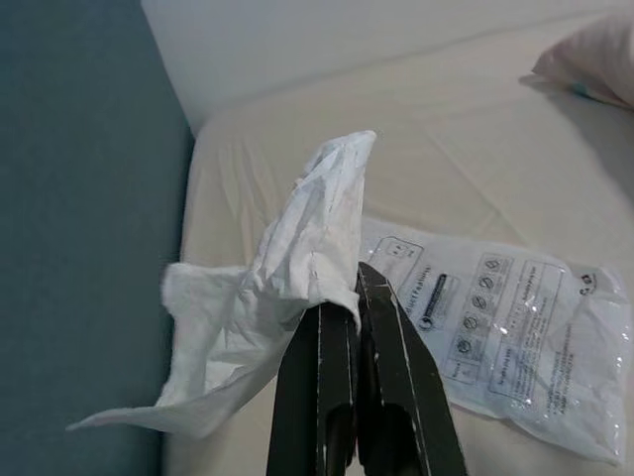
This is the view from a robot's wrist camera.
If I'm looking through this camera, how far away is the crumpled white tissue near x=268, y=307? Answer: Depth: 97 millimetres.
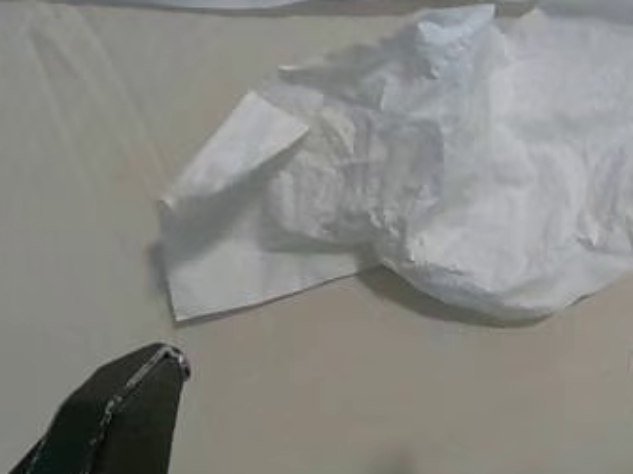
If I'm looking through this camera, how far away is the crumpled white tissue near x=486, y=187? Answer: Depth: 208 millimetres.
